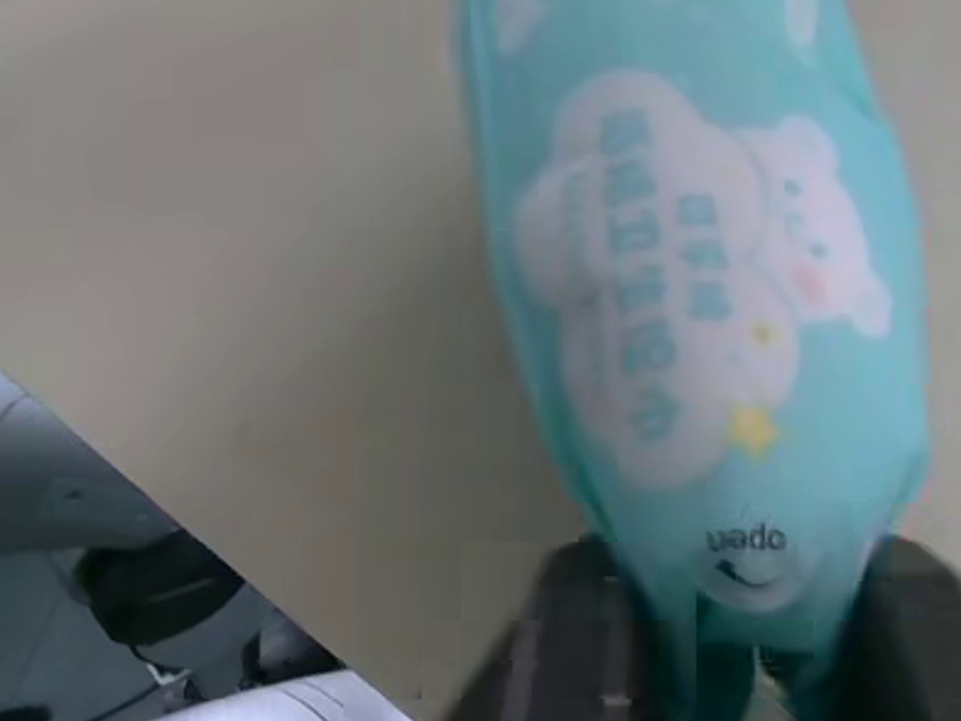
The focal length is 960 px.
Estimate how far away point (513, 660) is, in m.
0.071
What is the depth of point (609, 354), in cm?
7.9
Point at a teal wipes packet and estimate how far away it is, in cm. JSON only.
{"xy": [690, 280], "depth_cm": 7.8}
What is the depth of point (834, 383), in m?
0.077
